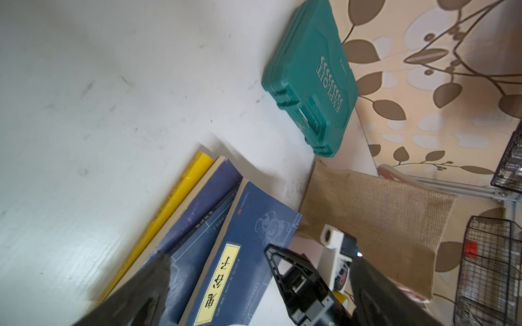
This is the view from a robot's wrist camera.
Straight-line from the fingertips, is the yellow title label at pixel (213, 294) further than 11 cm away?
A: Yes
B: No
A
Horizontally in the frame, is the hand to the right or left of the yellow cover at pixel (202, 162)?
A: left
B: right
B
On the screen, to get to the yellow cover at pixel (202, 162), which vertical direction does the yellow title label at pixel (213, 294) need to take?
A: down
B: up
B
